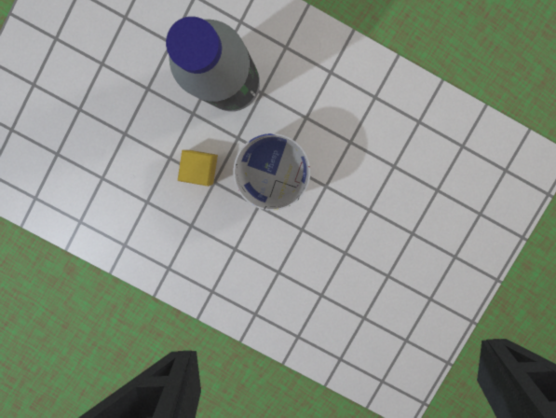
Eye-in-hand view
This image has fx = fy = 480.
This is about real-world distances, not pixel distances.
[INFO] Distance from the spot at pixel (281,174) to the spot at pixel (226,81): 0.144 m
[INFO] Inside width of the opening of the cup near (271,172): 0.059 m
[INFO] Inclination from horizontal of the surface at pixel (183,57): 0 degrees
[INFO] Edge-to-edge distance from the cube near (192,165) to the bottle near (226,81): 0.040 m
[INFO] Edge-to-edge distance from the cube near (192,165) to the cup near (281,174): 0.024 m
